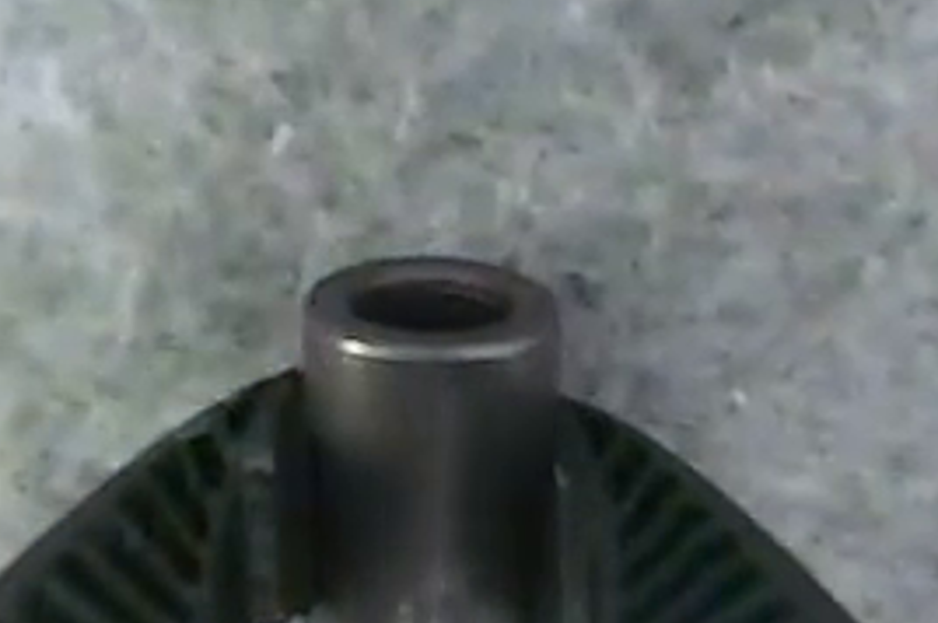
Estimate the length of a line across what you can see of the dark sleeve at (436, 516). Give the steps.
True size: about 1.8 cm
Endpoints: (313, 516), (558, 516)
Size in the image = 558 - 313 = 245 px
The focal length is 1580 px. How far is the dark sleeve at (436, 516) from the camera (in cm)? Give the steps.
Depth = focal length * true size / size in the image = 1580 * 1.8 / 245 = 11.6 cm
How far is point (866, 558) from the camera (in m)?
0.126
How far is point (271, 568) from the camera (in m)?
0.111
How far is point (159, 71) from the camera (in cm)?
12.2
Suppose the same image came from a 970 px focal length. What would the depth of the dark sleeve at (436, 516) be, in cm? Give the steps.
Depth = focal length * true size / size in the image = 970 * 1.8 / 245 = 7.1 cm
